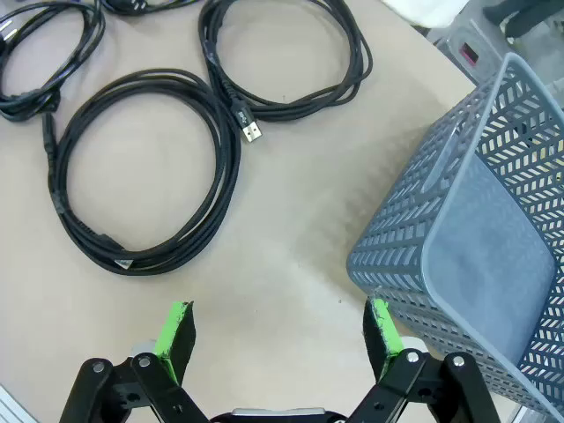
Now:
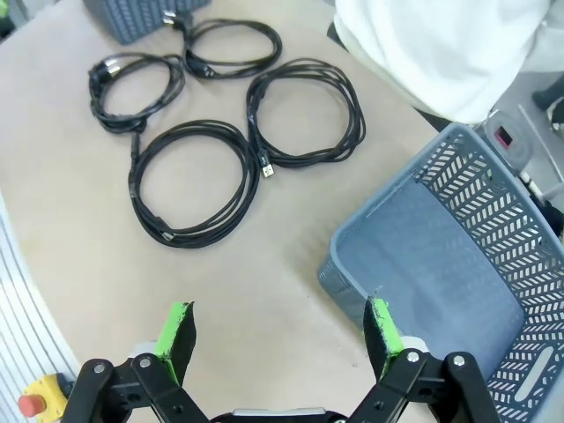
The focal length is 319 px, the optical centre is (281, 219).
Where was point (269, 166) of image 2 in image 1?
[252, 126]
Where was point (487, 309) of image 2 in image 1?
[525, 265]
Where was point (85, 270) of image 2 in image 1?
[29, 330]
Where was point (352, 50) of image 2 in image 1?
out of view
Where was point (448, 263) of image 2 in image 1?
[486, 220]
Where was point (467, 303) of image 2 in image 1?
[507, 263]
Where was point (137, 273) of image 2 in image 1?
[97, 322]
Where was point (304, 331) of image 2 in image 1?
[342, 345]
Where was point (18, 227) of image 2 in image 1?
out of view
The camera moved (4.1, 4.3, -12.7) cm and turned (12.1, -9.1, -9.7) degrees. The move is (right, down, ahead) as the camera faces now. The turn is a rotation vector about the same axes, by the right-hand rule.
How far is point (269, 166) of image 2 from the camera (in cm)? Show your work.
Same point in image 1: (252, 126)
Lens distortion: small
Without the rotation = (252, 126) rotated by (-12.1, 9.1, 9.7) degrees = (313, 196)
Disparity in x = 313 - 269 = 44 px
Pixels from centre = 313 - 281 = 32 px
Depth = (focal length · move right - pixels from centre · move ahead) / disparity = (319 · 4.1 - 32 · (-12.7)) / 44 = (1307.9 - (-406.4)) / 44 = 1714.3 / 44 = 39.0 cm
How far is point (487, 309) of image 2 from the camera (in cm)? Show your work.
Same point in image 1: (525, 265)
Lens distortion: too large to triangulate
Depth by eye ≈ 36.0 cm
